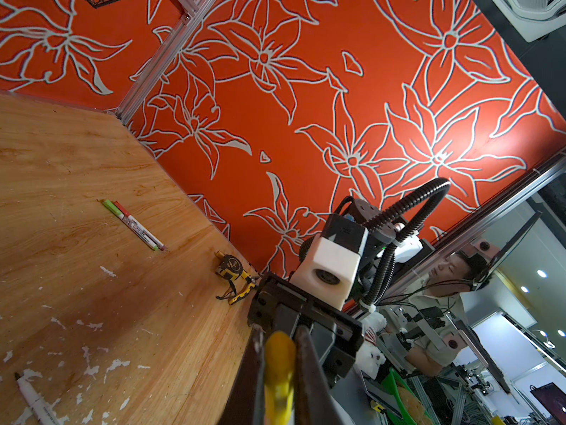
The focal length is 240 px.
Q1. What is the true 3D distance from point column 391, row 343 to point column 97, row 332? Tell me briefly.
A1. Looks like 137.1 cm.

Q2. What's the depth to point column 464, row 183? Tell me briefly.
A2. Approximately 73.7 cm.

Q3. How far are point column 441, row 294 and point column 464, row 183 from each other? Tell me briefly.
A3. 32.7 cm

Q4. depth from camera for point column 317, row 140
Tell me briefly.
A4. That's 75.6 cm.

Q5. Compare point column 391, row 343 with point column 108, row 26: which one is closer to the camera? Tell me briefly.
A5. The closer one is point column 108, row 26.

